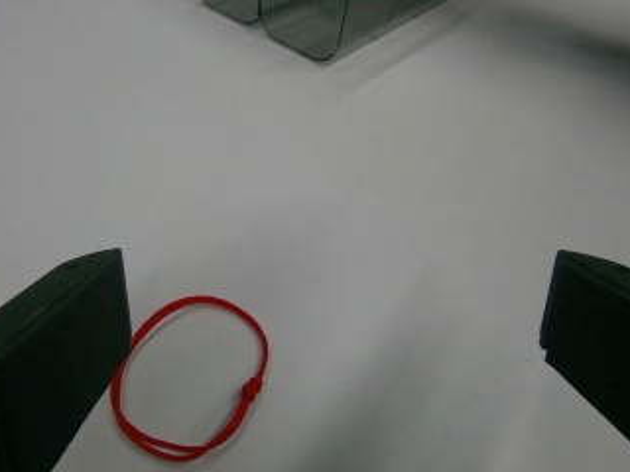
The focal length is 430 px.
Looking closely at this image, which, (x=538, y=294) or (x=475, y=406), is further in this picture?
(x=538, y=294)

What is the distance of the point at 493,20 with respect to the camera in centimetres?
35.0

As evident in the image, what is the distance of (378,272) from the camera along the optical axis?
172 mm

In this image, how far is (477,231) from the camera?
0.642 feet

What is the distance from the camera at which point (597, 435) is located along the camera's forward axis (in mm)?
145

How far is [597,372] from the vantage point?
0.256ft

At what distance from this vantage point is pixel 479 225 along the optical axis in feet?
0.650

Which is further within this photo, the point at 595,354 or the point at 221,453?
the point at 221,453

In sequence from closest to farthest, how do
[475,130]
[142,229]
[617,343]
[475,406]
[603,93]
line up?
[617,343] < [475,406] < [142,229] < [475,130] < [603,93]

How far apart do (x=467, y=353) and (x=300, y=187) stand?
9.7 centimetres

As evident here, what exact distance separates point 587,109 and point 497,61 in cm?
6.7

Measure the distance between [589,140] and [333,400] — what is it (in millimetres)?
226

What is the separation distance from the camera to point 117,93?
217 millimetres

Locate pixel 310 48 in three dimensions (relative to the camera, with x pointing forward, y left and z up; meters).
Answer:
(0.266, 0.003, 0.117)

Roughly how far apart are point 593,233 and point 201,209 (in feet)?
0.599

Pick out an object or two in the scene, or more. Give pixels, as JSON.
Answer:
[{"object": "red string bracelet", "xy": [189, 378]}]

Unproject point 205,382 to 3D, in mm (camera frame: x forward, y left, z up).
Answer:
(133, 35, -46)

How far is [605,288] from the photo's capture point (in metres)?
0.076
